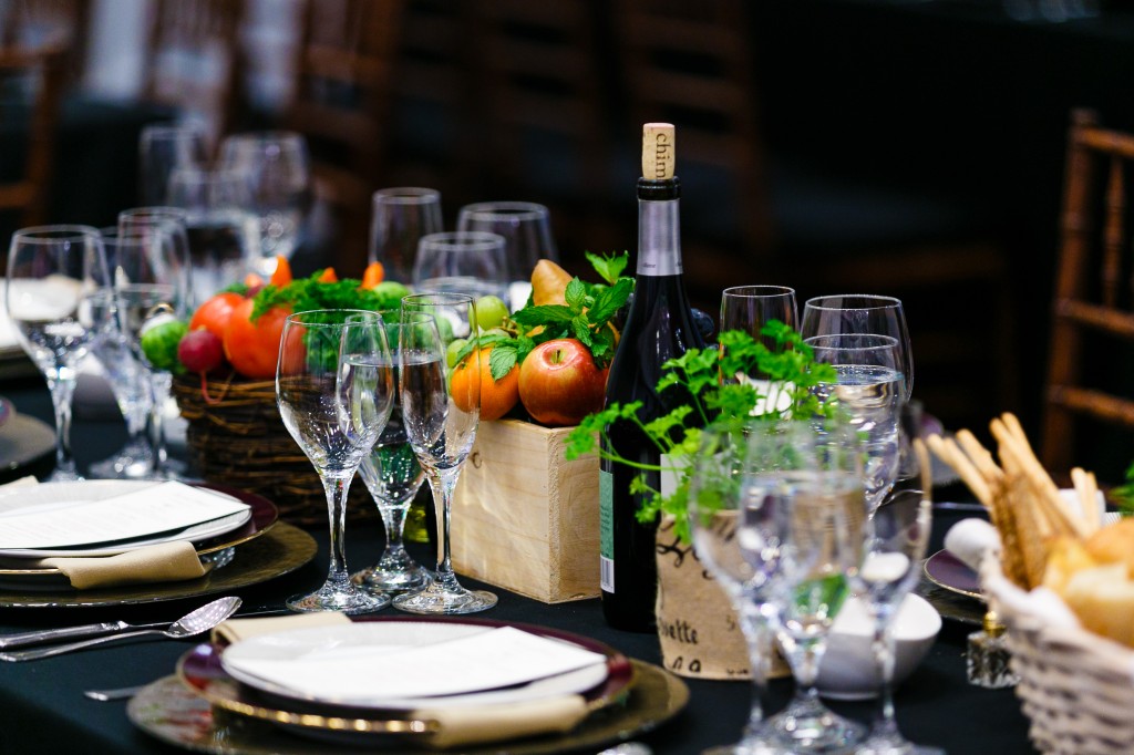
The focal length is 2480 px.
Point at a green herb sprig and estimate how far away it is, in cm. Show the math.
Position in the image: (711, 406)
Endpoints: (568, 458), (808, 347)
Size in the image = √((808 − 568)² + (458 − 347)²) = 264 px
True size ≈ 16.3 cm
Depth = focal length × true size ÷ size in the image = 2480 × 16.3 ÷ 264 = 153.1 cm
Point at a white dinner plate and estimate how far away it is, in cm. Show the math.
Position in the image: (393, 642)
Endpoints: (224, 652), (605, 679)
Size in the image = √((605 − 224)² + (679 − 652)²) = 382 px
True size ≈ 22.7 cm
Depth = focal length × true size ÷ size in the image = 2480 × 22.7 ÷ 382 = 147.4 cm
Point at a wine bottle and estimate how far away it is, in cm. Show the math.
Position in the image: (640, 382)
Endpoints: (622, 627), (667, 124)
Size in the image = √((667 − 622)² + (627 − 124)²) = 505 px
True size ≈ 32.7 cm
Depth = focal length × true size ÷ size in the image = 2480 × 32.7 ÷ 505 = 160.6 cm
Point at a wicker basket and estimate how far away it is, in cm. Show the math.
Position in the image: (255, 451)
Endpoints: (174, 382), (373, 518)
Size in the image = √((373 − 174)² + (518 − 382)²) = 241 px
True size ≈ 18.4 cm
Depth = focal length × true size ÷ size in the image = 2480 × 18.4 ÷ 241 = 189.3 cm
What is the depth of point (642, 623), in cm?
161.1
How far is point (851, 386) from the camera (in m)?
1.59
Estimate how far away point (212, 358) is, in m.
1.91
